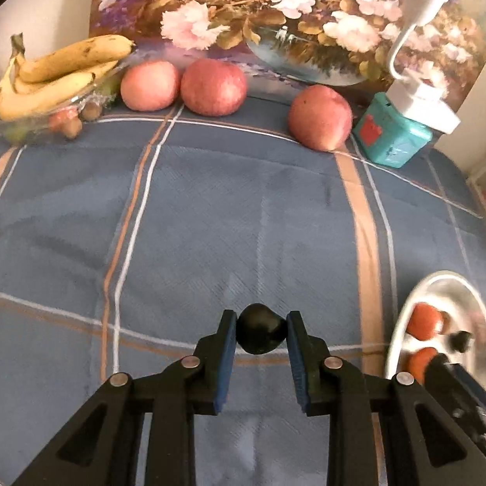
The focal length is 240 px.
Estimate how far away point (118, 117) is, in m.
0.204
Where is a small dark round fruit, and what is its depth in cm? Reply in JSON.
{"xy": [260, 336], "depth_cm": 10.7}
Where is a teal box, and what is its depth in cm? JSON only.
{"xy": [391, 135], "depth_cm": 23.5}
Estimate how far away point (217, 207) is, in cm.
18.8
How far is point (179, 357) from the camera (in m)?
0.139
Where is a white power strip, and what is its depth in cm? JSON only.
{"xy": [424, 104], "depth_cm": 18.8}
